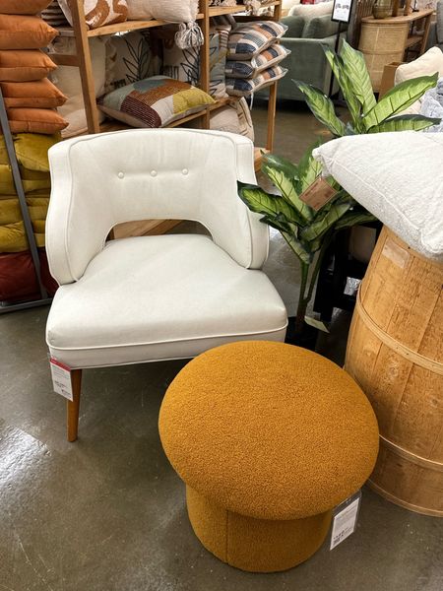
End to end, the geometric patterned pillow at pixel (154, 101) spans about 0.42 m.
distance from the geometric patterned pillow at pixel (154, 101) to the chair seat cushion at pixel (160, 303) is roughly 1.06 m
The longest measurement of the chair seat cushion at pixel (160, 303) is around 0.59 m.
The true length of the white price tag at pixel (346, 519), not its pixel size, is 0.14 m.
